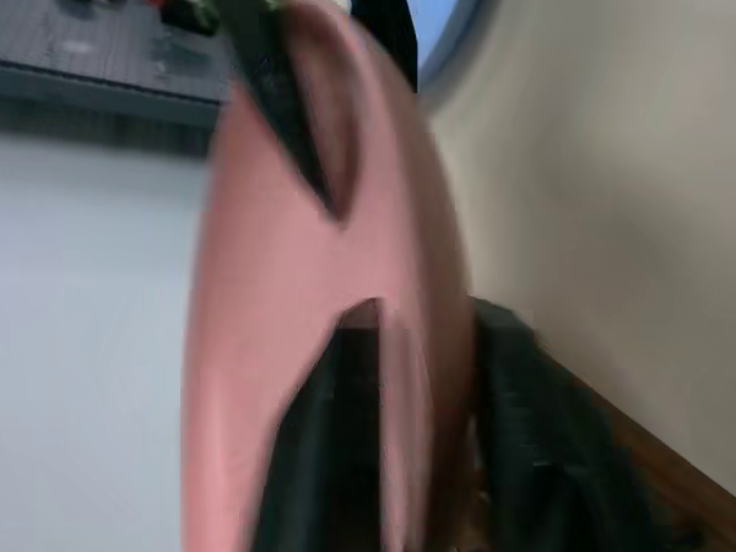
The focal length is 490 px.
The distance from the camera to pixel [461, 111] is 28.3 centimeters.
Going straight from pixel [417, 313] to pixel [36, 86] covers 100.4 centimeters.
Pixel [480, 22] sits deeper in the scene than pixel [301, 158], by 14.3 centimeters.
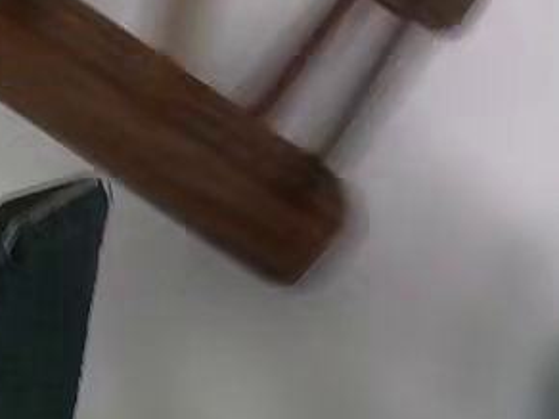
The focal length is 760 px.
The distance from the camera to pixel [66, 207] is 8.7 centimeters.
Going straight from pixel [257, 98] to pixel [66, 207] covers 10.2 centimeters.
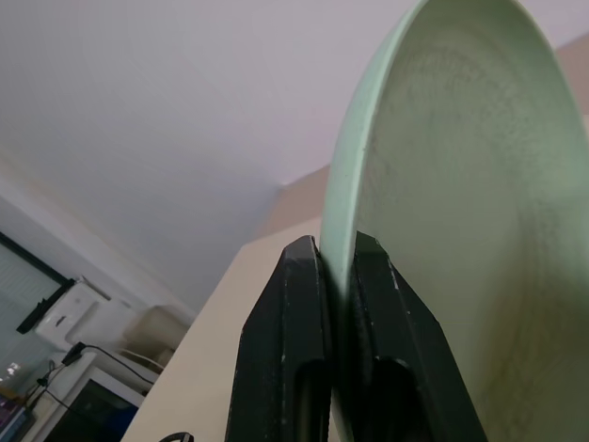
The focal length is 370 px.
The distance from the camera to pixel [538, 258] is 17.8 centimeters.
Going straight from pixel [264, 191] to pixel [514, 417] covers 80.2 centimeters.
